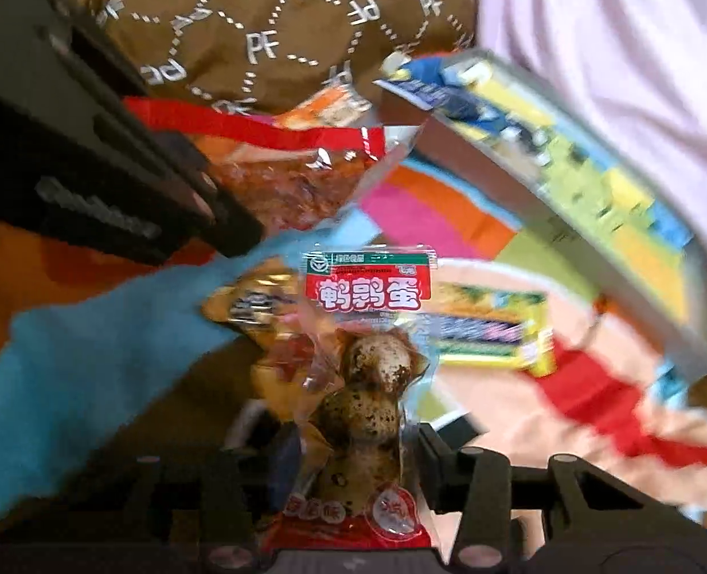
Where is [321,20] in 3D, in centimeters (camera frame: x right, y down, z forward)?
(-2.7, -23.1, 31.4)

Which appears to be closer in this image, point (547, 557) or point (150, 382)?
point (547, 557)

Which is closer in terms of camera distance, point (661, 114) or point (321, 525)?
point (321, 525)

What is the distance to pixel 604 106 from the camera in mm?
418

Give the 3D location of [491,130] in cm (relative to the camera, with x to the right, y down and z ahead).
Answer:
(13.1, -15.2, 37.4)

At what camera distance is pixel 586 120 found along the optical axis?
43.0 centimetres

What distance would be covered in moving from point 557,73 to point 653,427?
402 mm

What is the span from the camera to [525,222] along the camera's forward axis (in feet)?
0.959

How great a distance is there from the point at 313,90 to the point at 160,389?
26.6 centimetres

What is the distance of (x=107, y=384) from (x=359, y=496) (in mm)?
111

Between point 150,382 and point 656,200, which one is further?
point 656,200

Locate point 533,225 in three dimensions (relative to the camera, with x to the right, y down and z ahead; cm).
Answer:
(13.1, -4.7, 29.0)

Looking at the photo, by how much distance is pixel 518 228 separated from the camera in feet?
0.971

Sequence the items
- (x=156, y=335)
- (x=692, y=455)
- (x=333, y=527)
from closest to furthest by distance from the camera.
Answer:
(x=333, y=527) < (x=156, y=335) < (x=692, y=455)

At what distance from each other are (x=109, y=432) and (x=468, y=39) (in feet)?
1.671

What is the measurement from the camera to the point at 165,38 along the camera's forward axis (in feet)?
0.809

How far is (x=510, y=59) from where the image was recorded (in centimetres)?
45.4

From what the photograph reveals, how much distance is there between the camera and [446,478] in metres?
0.093

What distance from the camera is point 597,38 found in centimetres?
39.2

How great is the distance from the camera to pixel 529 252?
11.33 inches

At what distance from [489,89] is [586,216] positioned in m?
0.194

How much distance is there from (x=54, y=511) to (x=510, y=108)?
1.644 feet

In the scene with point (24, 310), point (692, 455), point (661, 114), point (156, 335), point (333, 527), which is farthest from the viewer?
point (661, 114)
